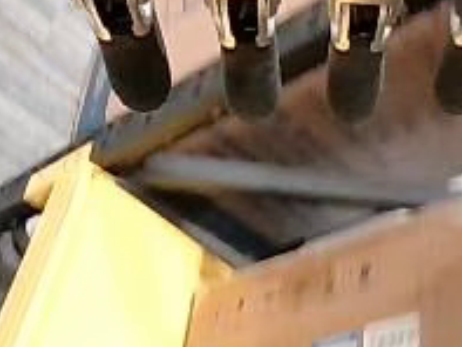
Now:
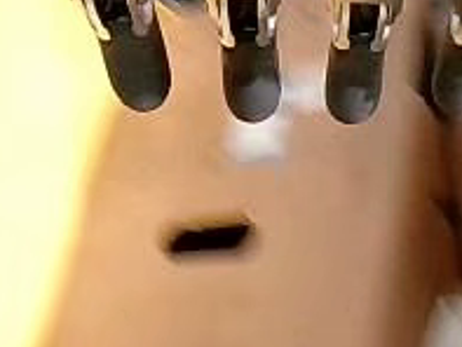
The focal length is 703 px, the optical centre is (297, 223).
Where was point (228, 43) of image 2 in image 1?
on the gripper
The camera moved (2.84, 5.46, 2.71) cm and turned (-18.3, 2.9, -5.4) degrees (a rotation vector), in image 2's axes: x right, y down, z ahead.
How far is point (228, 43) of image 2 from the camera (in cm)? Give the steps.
Same point in image 1: it moves with the camera, so can't triangulate
Depth by eye ~ 17.1 cm
